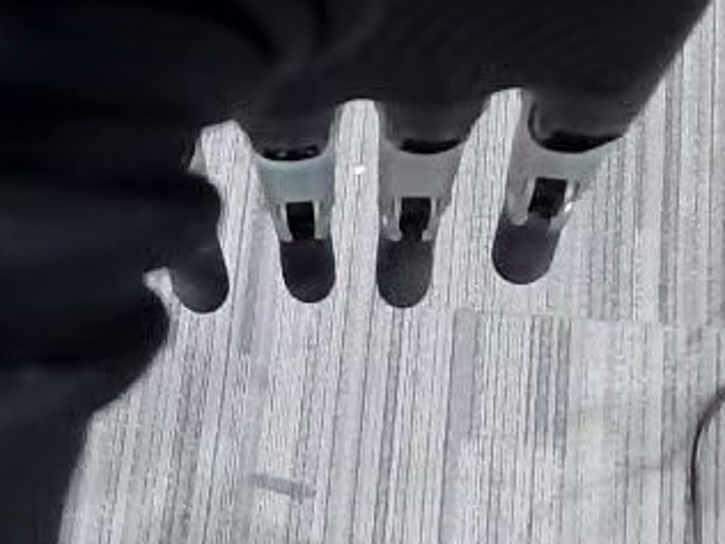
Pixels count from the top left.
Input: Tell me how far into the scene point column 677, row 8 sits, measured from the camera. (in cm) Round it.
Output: 9
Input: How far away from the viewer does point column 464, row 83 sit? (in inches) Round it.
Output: 4
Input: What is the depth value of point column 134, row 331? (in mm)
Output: 73
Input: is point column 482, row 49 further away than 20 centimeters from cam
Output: no
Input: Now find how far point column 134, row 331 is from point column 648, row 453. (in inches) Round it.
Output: 23
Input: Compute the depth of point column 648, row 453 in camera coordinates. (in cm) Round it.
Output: 59
